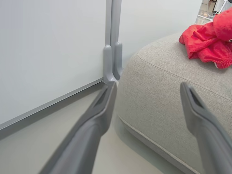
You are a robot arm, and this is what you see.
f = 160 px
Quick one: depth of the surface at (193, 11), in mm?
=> 1180 mm.
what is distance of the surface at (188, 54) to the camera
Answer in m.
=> 0.373 m.
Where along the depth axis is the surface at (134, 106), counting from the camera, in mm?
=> 452 mm.
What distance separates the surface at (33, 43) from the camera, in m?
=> 0.488 m.
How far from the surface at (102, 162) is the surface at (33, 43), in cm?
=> 41.6 cm.
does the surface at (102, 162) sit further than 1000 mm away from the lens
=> No.
